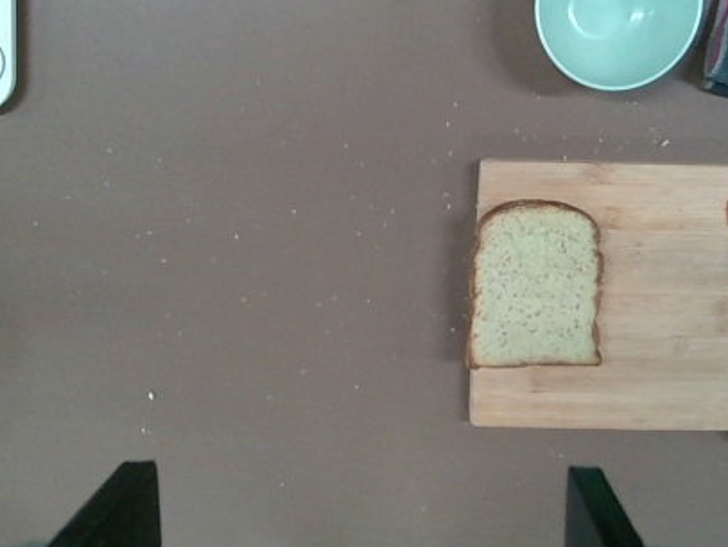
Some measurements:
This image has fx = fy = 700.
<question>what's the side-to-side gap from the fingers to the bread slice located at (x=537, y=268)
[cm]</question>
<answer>11.5 centimetres right</answer>
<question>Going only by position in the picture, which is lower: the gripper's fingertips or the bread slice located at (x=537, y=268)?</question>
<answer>the gripper's fingertips</answer>
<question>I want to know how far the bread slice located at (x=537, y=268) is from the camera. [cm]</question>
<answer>57.3 centimetres</answer>
